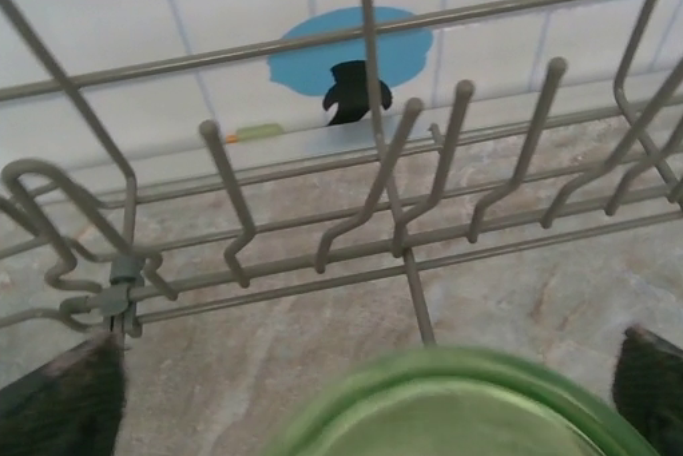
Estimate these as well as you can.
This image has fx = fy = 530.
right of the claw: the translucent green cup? yep
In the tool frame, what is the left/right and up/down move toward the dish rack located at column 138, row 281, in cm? 8.9 left, then 5.4 down
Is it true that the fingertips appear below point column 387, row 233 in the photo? yep
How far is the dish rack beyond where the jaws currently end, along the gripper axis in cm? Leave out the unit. 9.1
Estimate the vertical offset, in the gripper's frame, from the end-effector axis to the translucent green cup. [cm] 0.8 down
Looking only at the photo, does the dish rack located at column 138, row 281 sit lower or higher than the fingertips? higher
